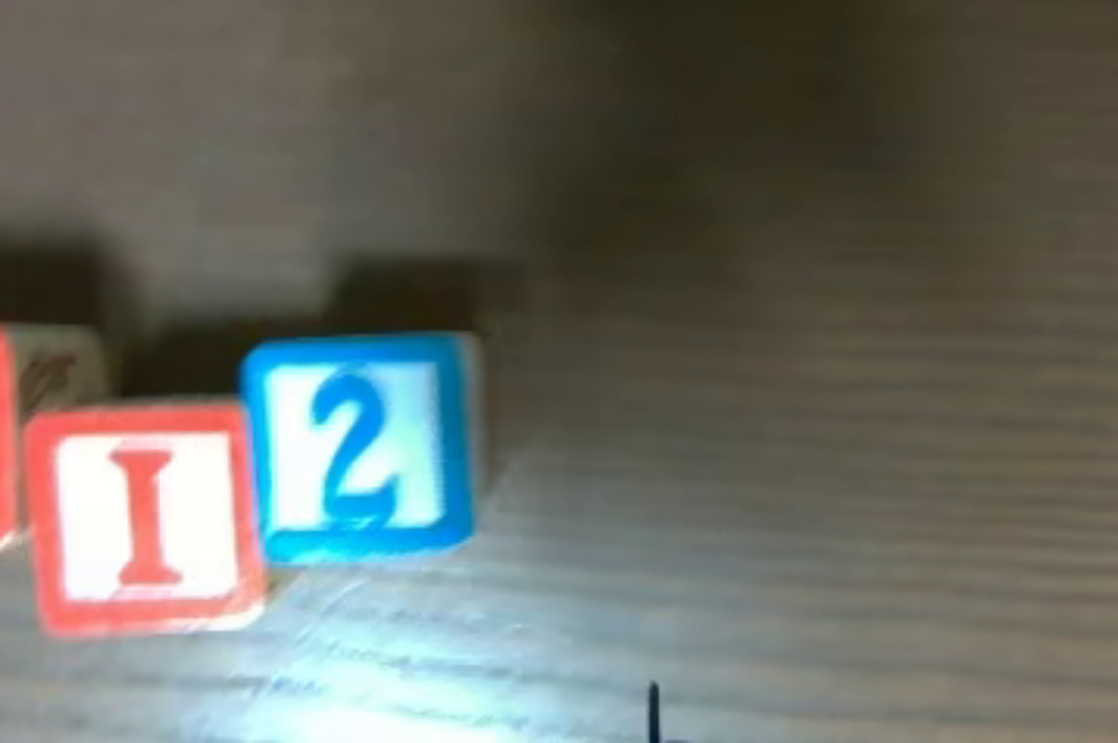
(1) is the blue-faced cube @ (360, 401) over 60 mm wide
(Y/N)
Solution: N
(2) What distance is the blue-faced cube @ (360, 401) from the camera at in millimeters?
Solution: 138 mm
